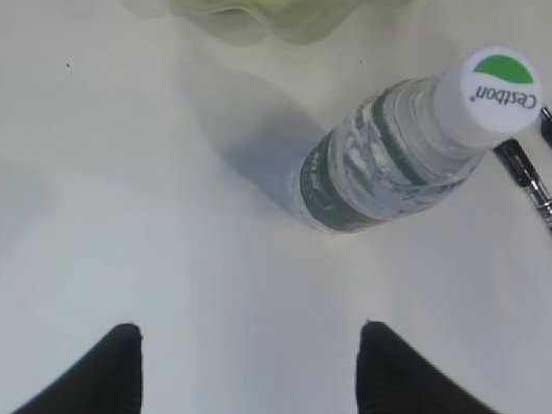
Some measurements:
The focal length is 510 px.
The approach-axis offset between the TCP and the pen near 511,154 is 25.0 cm.
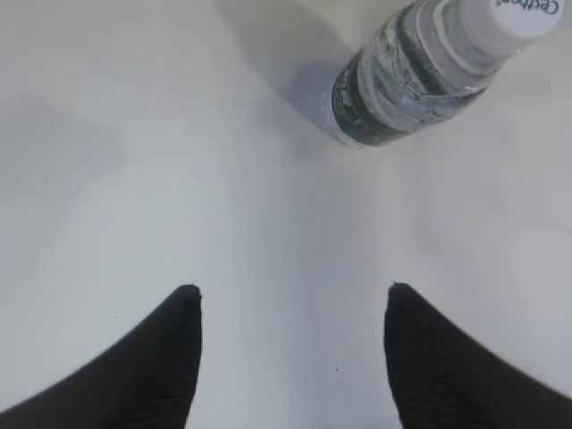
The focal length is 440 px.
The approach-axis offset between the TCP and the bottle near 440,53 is 8.8 cm.
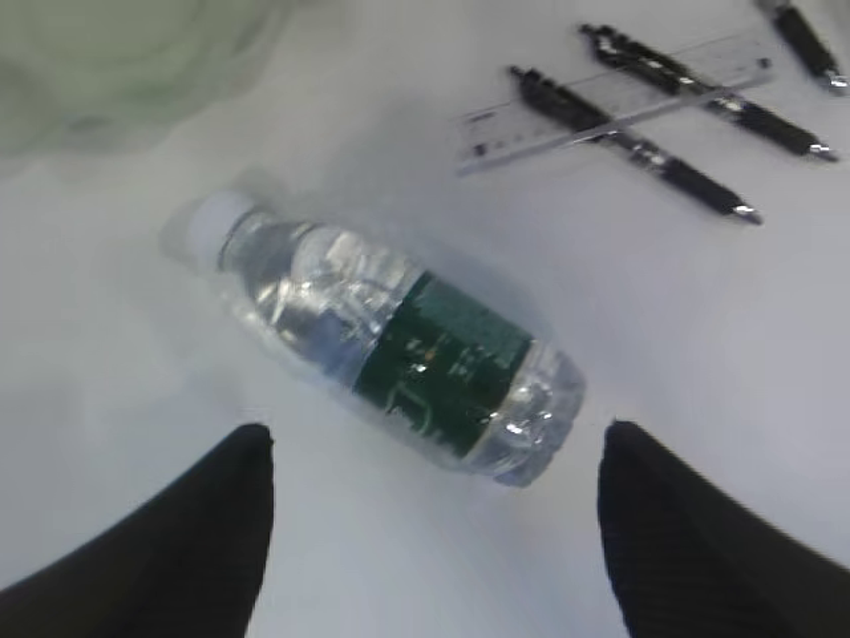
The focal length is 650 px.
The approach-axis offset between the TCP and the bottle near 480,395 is 11.8 cm.
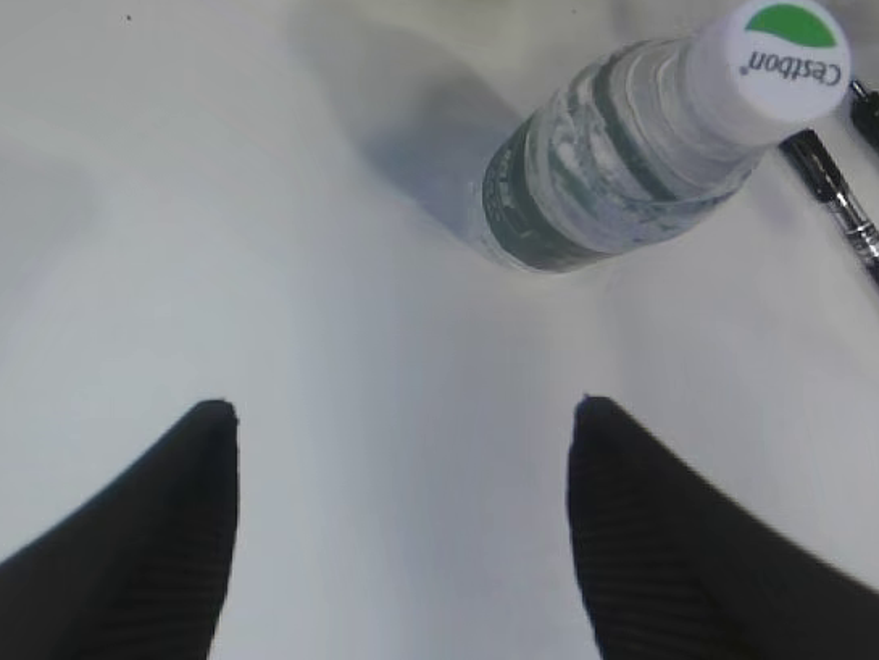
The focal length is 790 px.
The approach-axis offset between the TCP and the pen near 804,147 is 25.1 cm.
